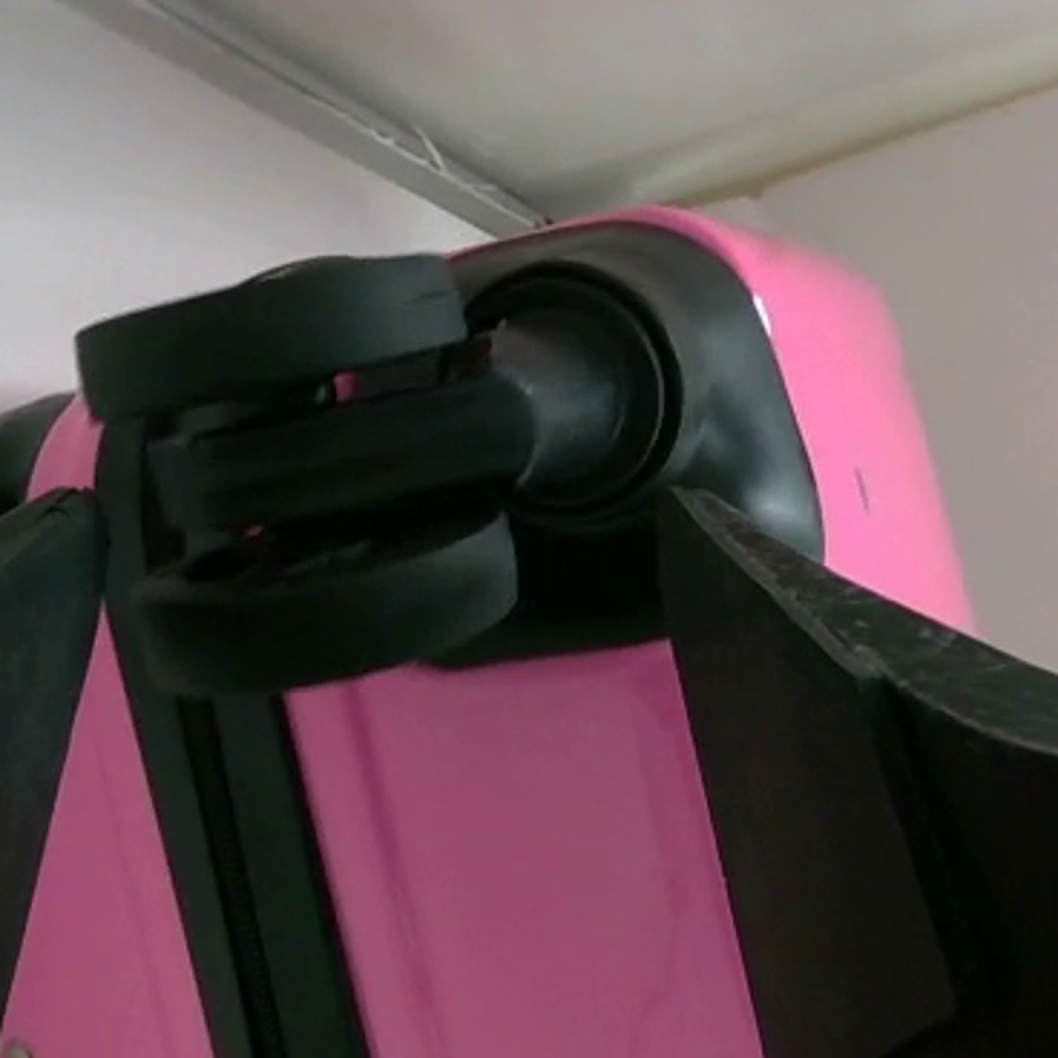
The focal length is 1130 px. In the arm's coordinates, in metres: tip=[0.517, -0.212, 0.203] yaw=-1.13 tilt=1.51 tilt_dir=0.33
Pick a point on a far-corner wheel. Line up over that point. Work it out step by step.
Far-corner wheel: pixel (303, 458)
Where the gripper would land: (315, 526)
Error right in the image ≈ -0.006 m
Error up in the image ≈ 0.007 m
Image right, in the arm's axes = (cos(yaw), sin(yaw)) = (cos(-1.13), sin(-1.13)) = (0.427, -0.904)
Image up, in the arm's axes = (-sin(yaw), cos(yaw)) = (0.904, 0.427)
Move = error right · image right + error up · image up = -0.006 · (0.427, -0.904) + 0.007 · (0.904, 0.427) = (0.004, 0.008) m
Goal = tip + move = (0.517, -0.212) + (0.004, 0.008) = (0.521, -0.204) m
Distance to move = √(0.004² + 0.008²) = 0.009 m
Lined up to begin with (within 0.02 m)? 0.009 < 0.02, so yes
